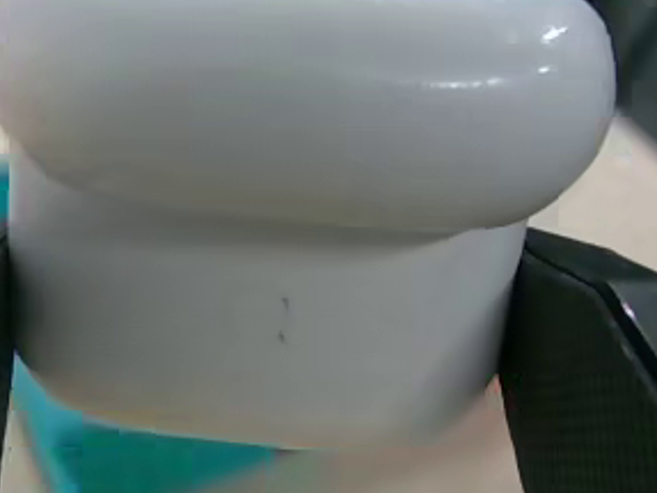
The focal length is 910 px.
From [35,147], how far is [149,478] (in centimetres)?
19.3

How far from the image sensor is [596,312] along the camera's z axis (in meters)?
0.080

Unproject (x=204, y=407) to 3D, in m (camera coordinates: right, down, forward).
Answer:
(-0.012, 0.015, 0.088)

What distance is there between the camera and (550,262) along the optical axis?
90 millimetres

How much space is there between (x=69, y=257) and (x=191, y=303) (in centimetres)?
1.3

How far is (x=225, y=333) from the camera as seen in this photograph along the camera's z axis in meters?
0.085

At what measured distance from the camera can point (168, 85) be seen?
0.240 feet

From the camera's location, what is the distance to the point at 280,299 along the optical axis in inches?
3.33

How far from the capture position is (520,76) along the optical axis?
0.078m

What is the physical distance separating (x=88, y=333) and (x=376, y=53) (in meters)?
0.038

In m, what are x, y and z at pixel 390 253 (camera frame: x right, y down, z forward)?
(0.005, 0.001, 0.085)

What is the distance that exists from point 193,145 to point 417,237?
23 millimetres

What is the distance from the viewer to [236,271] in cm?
8.4

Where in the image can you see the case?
(294, 193)

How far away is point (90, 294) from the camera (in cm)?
8.5
